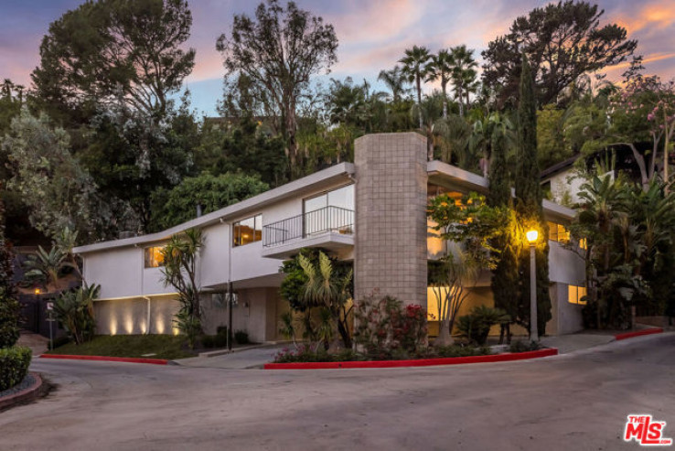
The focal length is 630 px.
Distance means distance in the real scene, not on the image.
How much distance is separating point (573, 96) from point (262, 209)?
39188 mm

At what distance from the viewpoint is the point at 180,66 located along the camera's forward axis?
174 feet

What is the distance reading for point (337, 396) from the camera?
1191cm

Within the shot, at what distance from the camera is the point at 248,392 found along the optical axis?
13.1 m

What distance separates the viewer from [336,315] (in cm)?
2180

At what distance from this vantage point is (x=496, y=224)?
71.8 feet

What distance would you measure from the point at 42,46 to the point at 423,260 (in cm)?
4280

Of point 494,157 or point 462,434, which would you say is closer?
point 462,434

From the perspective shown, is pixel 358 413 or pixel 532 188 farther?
pixel 532 188

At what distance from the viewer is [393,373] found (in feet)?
52.3

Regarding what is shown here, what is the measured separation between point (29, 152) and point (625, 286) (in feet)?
131

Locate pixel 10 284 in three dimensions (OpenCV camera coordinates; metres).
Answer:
(-9.11, 1.66, 17.59)

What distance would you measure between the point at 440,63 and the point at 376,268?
113ft

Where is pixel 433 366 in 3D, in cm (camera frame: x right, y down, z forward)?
(272, 400, 1795)

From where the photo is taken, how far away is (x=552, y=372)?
14789 millimetres

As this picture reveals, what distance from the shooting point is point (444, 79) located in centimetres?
5234

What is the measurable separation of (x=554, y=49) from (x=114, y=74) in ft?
126

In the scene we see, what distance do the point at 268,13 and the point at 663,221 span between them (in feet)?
111

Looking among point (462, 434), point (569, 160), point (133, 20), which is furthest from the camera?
point (133, 20)

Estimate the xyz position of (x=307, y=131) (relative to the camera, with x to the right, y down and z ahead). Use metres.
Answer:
(-2.42, -7.68, 51.47)

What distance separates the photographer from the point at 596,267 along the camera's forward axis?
93.4ft

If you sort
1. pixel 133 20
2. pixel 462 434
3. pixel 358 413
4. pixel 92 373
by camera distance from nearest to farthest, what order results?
pixel 462 434, pixel 358 413, pixel 92 373, pixel 133 20

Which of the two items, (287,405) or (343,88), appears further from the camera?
(343,88)
